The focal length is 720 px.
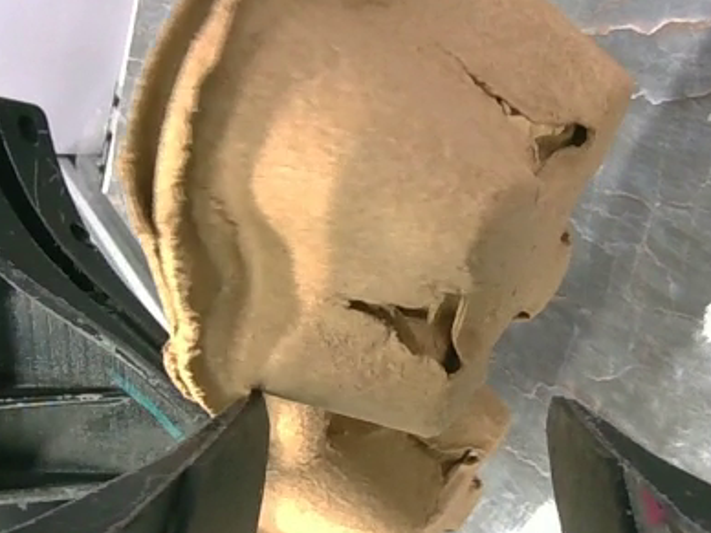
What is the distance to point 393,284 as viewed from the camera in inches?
4.61

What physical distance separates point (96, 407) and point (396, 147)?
11.0 centimetres

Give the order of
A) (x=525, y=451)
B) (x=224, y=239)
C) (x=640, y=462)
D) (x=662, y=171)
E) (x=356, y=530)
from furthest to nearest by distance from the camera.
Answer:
(x=525, y=451) > (x=662, y=171) > (x=356, y=530) > (x=224, y=239) > (x=640, y=462)

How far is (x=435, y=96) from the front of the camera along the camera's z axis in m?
0.112

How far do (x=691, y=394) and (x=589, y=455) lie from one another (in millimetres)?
134

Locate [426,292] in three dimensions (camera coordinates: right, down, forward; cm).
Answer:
(1.2, 0.4, 11.7)

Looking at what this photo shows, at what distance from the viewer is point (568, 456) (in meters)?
0.127

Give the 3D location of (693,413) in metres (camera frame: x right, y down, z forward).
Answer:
(0.111, 0.048, 0.224)

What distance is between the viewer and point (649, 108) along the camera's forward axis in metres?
0.227

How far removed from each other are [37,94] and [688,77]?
19.55 inches

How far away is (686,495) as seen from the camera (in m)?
0.087

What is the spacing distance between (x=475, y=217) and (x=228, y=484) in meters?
0.059

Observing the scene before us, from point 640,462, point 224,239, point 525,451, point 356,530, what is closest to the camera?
point 640,462

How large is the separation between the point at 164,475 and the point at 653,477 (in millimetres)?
68

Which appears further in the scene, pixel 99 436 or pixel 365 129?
pixel 99 436

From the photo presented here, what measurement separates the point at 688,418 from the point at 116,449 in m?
0.174

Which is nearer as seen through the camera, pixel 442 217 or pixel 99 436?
pixel 442 217

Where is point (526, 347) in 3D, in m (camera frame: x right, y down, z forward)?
(0.066, 0.031, 0.272)

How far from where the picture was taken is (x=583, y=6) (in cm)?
24.3

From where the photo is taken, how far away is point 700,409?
22.1 cm

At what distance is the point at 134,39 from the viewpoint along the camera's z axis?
1.605 feet

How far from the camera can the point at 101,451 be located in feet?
0.582

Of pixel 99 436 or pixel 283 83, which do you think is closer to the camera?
pixel 283 83
